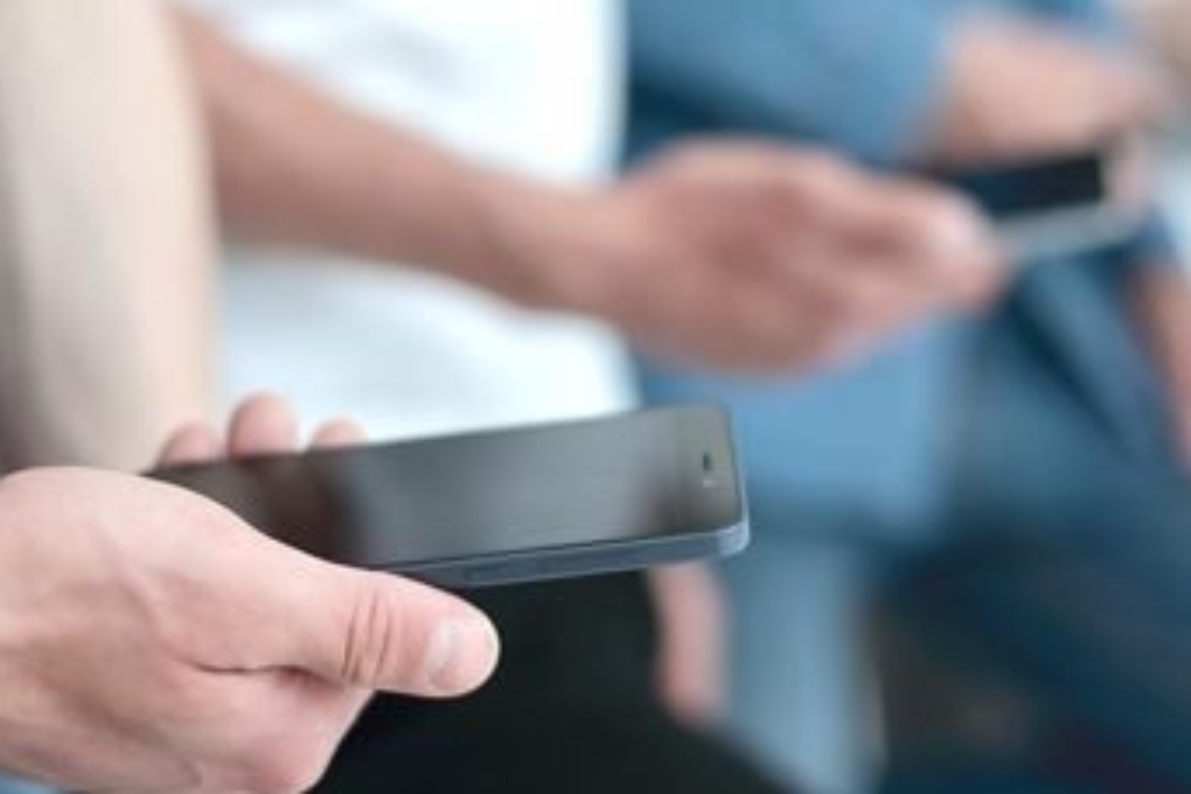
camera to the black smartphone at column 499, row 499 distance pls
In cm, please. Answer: Roughly 64.1 cm.
